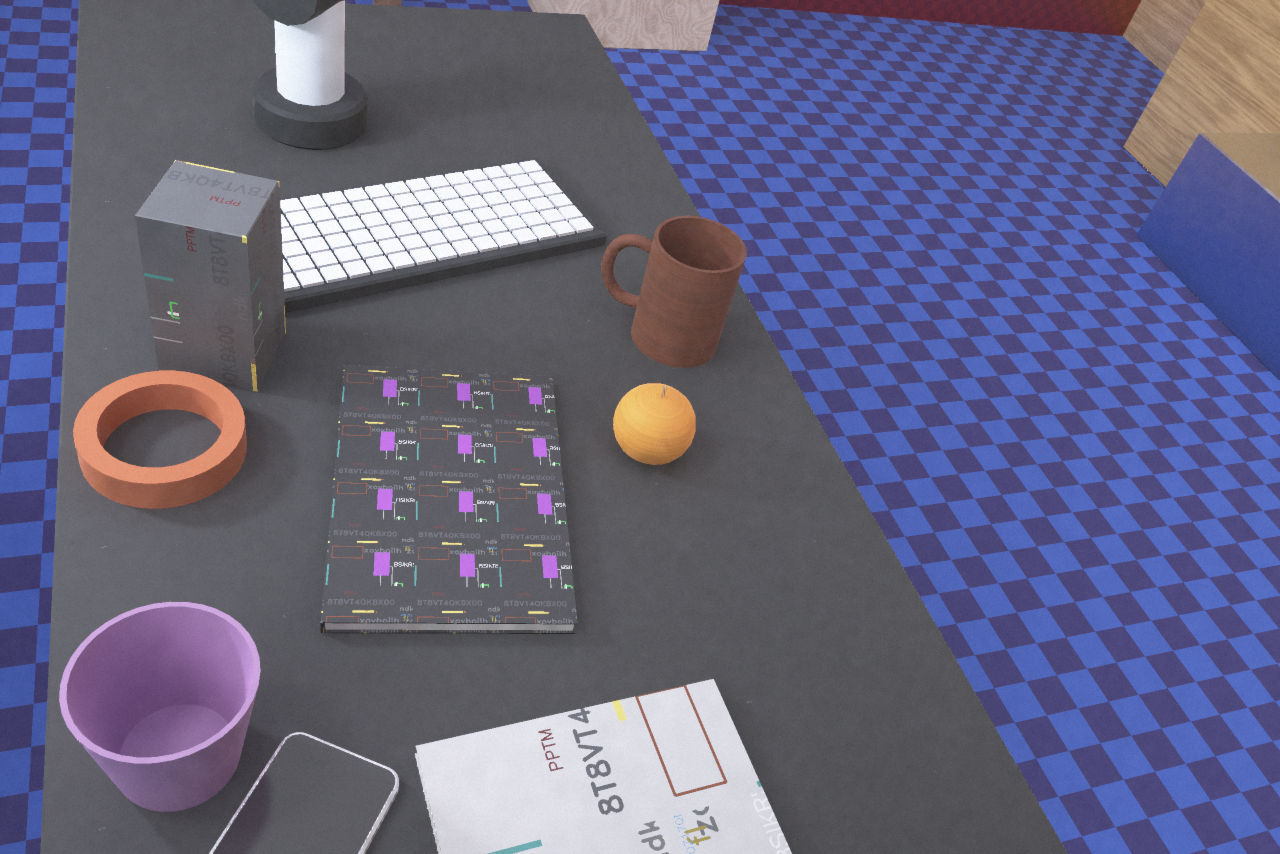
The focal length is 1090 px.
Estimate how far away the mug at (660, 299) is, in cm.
87.0
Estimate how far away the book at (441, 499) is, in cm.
71.9
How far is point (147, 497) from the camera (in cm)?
68.4
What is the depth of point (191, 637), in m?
0.572
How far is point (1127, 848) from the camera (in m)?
1.487
